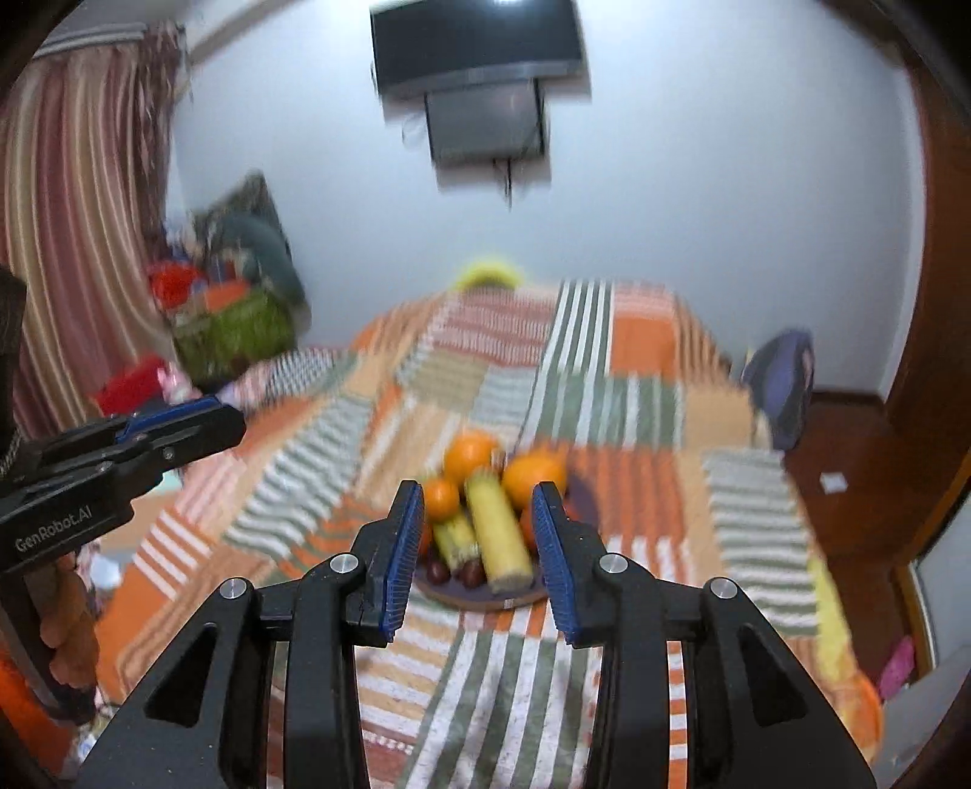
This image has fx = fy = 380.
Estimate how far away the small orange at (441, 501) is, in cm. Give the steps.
True span ≈ 3.7 cm
Opposite edges: (439, 478), (444, 520)
Apparent span = √((444 - 439)² + (520 - 478)²) = 42 px
Depth = focal length × true span / apparent span = 380 × 3.7 / 42 = 33.5 cm
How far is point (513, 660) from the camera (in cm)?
22.3
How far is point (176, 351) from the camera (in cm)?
132.3
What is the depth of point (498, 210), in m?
1.22
